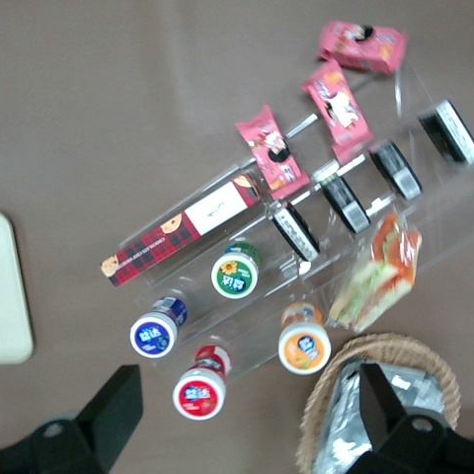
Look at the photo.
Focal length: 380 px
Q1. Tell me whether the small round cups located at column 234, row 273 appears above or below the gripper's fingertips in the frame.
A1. In the frame, the small round cups located at column 234, row 273 is above the gripper's fingertips.

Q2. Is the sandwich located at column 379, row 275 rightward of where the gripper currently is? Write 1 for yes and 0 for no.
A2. 1

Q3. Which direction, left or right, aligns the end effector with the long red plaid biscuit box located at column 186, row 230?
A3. I'm going with left.

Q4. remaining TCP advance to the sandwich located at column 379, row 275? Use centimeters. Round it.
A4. 21cm in the pointing direction.

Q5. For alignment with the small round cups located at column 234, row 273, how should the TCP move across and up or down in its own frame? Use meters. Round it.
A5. Move the gripper 0.04m to the left and 0.03m down.

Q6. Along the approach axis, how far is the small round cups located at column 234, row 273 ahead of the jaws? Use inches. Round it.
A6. Around 12in to go.

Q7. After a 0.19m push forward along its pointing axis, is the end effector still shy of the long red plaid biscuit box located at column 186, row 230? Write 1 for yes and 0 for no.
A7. 1

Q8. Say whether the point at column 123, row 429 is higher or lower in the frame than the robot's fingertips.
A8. In the frame, the point at column 123, row 429 appears lower than the robot's fingertips.

